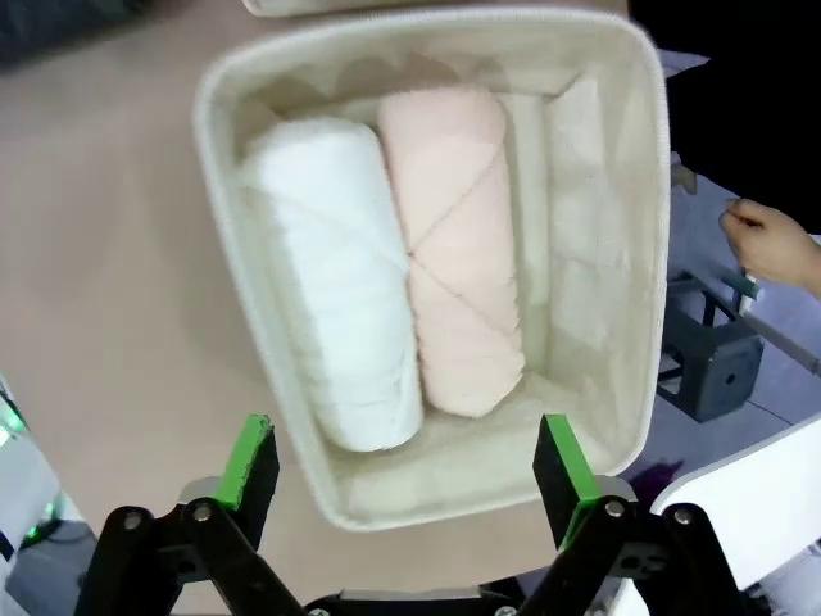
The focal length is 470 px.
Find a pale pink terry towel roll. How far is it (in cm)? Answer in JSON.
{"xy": [443, 135], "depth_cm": 23.2}
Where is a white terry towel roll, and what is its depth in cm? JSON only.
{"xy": [314, 173], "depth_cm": 21.5}
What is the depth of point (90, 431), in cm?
35.8
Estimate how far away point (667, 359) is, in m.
1.386
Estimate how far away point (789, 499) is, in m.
0.631
